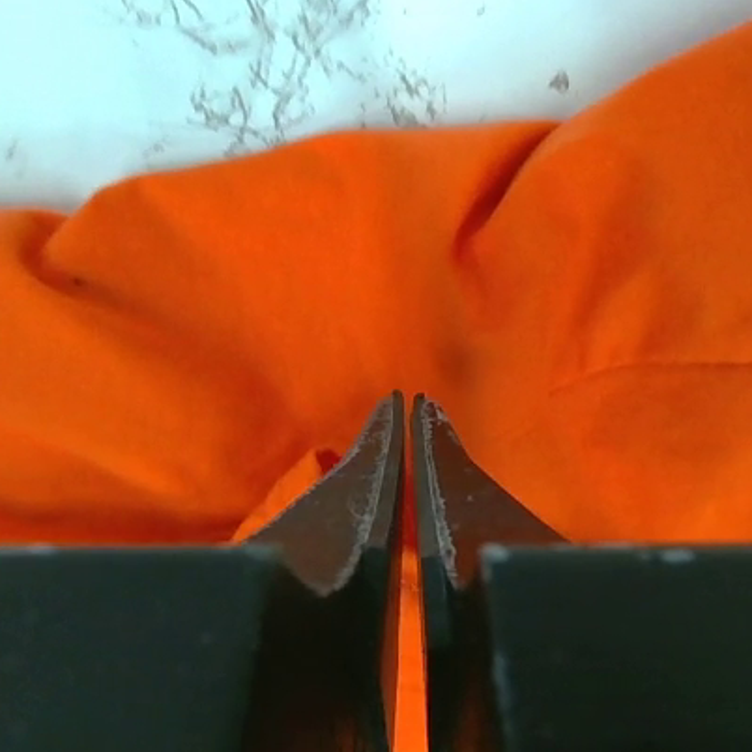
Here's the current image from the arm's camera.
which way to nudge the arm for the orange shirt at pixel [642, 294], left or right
Right.

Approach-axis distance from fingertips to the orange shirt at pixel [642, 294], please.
Approximately 3.0 centimetres.

